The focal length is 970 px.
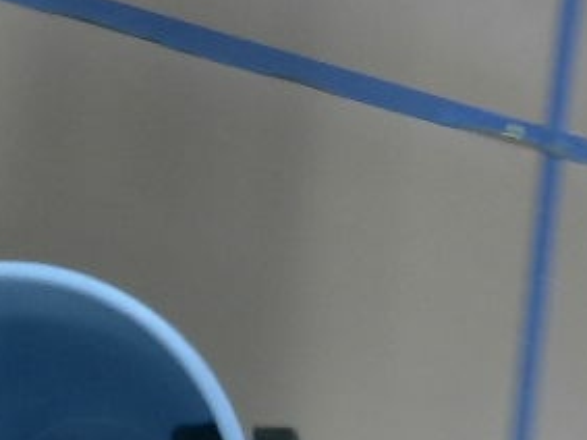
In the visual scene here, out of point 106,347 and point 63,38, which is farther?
point 63,38

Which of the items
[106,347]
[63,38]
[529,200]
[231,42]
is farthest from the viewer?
[529,200]

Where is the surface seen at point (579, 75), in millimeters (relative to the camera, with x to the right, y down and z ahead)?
(105, -53, 379)

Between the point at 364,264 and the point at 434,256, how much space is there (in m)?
0.029

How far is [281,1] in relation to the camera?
0.319 metres

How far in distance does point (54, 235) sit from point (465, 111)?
155 mm

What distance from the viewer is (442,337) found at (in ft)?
1.124

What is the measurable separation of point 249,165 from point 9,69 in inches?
3.19

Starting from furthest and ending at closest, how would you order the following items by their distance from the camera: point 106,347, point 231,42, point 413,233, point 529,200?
point 529,200, point 413,233, point 231,42, point 106,347

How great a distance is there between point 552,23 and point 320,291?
139 millimetres

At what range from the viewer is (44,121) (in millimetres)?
278

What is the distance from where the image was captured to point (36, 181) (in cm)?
27.6

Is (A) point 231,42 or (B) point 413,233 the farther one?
(B) point 413,233

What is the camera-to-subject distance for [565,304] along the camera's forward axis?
370 millimetres

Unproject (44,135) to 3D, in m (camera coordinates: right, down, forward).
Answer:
(-0.072, -0.025, 0.278)

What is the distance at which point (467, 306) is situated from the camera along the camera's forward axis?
34.8cm

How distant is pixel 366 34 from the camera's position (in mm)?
334

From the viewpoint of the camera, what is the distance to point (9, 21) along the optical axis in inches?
10.80

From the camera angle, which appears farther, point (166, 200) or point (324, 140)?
point (324, 140)

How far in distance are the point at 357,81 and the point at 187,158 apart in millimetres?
68

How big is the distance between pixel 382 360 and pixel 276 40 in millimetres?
111

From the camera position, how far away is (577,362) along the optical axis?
0.371 m

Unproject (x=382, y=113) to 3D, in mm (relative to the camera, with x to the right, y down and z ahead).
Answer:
(29, -36, 335)
